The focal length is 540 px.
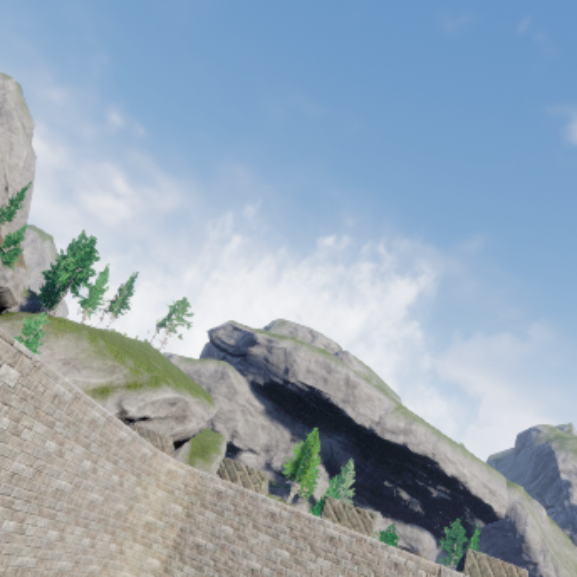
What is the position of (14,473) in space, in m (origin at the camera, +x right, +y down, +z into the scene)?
(-3.30, 2.23, 6.02)

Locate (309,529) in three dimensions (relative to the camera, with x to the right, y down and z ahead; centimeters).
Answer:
(32, 444, 985)

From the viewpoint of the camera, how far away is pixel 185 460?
6163 centimetres

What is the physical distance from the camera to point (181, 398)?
5402 cm

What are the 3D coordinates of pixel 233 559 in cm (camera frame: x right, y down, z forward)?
(-106, 499, 968)

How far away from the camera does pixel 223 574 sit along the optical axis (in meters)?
9.57

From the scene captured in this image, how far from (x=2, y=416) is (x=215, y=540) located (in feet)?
18.6

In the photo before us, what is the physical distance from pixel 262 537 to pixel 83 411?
4.59 m

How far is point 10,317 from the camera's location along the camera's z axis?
48070 millimetres

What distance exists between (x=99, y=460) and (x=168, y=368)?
54321 millimetres

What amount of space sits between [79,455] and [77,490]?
2.02 ft

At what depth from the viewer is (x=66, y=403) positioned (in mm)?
6722

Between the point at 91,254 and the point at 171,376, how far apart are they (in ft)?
64.2

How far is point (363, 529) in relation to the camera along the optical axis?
543 inches

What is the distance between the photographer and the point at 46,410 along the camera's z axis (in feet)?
20.8

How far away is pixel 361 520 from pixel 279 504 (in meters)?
4.67

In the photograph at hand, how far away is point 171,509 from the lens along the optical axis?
10093mm

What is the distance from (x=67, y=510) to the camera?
24.2 feet
